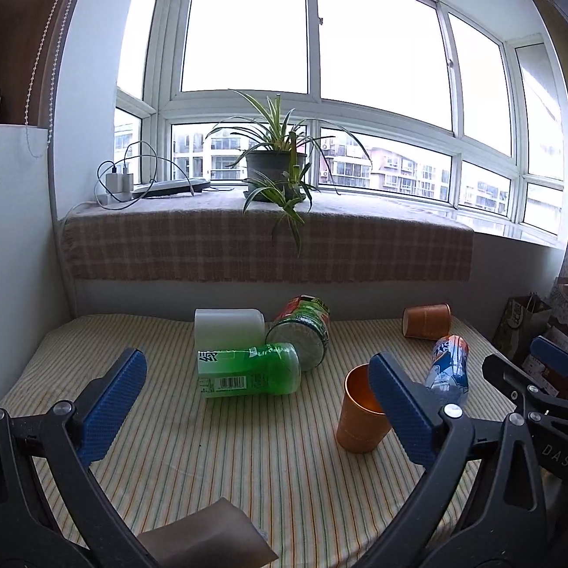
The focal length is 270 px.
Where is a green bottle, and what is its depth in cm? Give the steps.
Pixel: (267, 369)
Edge pixels: (198, 374), (299, 367)
Span in pixels = √((299 - 198)² + (374 - 367)²) = 101 px
True span ≈ 11.2 cm
Depth = focal length · true span / span in pixels = 270 · 11.2 / 101 = 29.9 cm
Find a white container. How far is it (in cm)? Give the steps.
Pixel: (218, 330)
Edge pixels: (194, 330), (265, 330)
Span in pixels = 265 - 194 = 71 px
True span ≈ 9.4 cm
Depth = focal length · true span / span in pixels = 270 · 9.4 / 71 = 35.7 cm
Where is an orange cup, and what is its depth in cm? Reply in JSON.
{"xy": [422, 322], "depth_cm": 39.7}
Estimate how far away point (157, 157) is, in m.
1.02
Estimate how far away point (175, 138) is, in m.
1.07
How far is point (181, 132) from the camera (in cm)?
105.8
